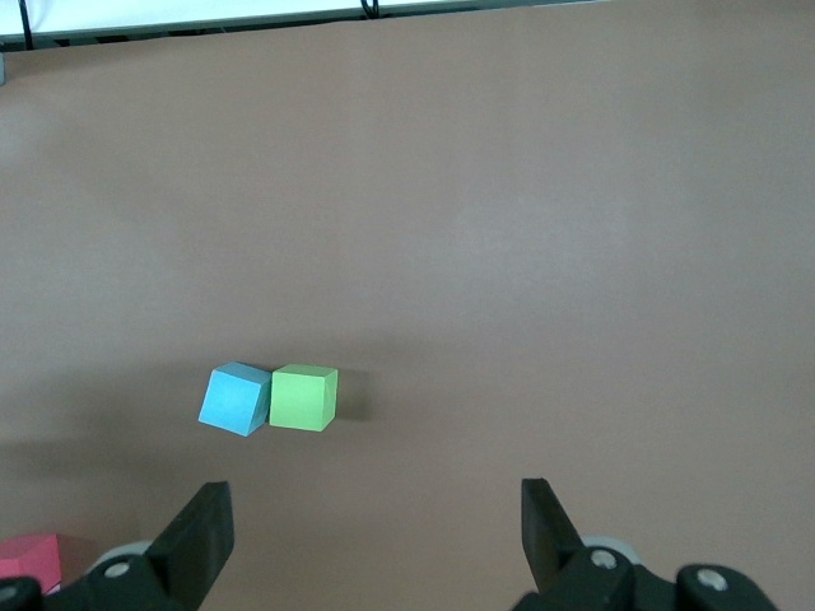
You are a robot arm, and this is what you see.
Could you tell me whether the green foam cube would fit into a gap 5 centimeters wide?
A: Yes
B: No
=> B
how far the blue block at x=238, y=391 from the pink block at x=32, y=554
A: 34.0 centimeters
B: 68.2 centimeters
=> A
